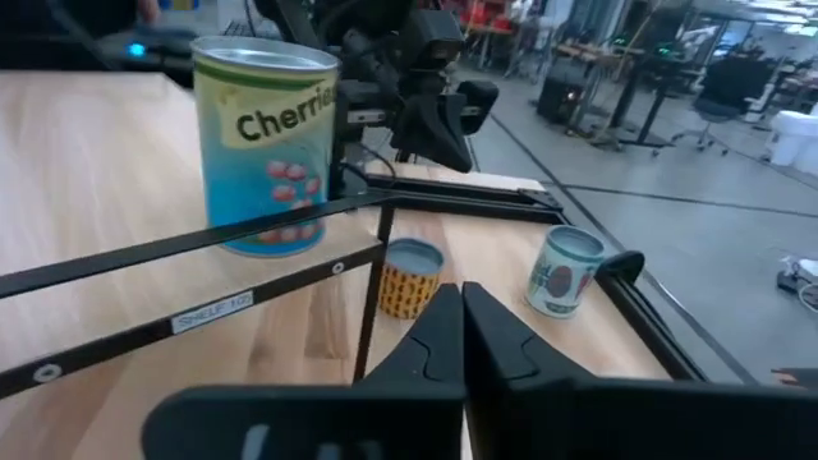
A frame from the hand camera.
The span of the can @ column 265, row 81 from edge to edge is 6.4 cm.
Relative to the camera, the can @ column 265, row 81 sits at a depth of 17.5 cm.
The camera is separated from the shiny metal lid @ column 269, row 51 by 20.8 cm.
